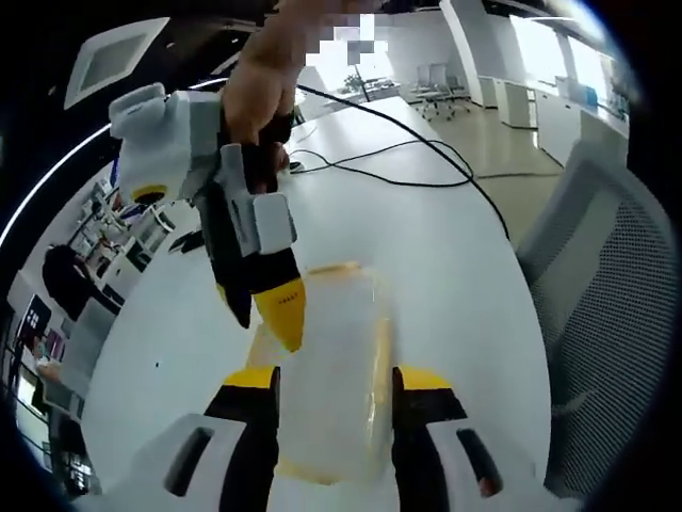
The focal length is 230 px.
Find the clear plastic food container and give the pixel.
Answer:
(324, 369)

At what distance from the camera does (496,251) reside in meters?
0.24

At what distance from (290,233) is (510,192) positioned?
6.809 ft

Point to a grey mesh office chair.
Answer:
(601,310)

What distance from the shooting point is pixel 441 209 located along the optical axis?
323mm

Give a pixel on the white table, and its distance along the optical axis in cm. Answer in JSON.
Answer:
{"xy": [448, 268], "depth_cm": 24.9}

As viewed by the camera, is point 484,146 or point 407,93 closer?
point 484,146

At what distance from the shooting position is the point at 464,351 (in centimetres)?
18.0

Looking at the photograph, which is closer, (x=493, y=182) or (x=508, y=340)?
(x=508, y=340)

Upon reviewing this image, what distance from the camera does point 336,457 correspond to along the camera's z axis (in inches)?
5.88

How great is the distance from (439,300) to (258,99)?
24.4 centimetres

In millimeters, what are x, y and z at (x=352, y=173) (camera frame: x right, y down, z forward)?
(37, -223, 520)

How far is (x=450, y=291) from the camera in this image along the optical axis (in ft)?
0.75

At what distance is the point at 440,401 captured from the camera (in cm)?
7.3

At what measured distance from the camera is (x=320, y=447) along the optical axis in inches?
6.29

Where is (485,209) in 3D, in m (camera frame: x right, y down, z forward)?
(0.231, -0.085, 0.289)

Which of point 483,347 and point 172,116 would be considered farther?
point 483,347

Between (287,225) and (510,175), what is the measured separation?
92.96 inches

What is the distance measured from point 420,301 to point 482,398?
0.13 metres

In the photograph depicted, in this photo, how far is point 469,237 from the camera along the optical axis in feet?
0.88
